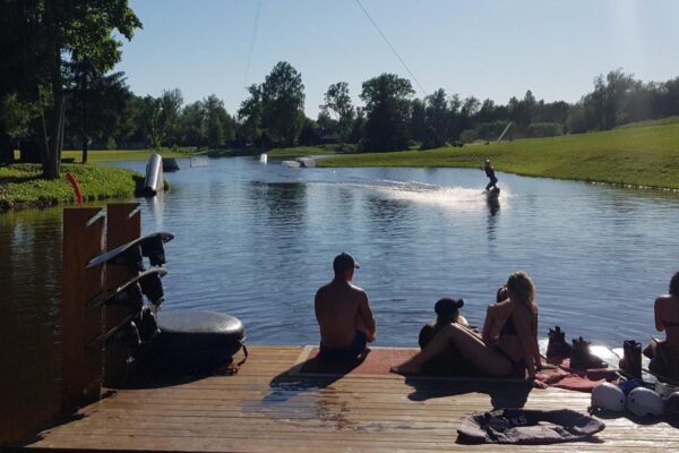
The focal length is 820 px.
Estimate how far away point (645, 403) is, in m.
7.922
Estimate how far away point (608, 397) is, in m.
8.086
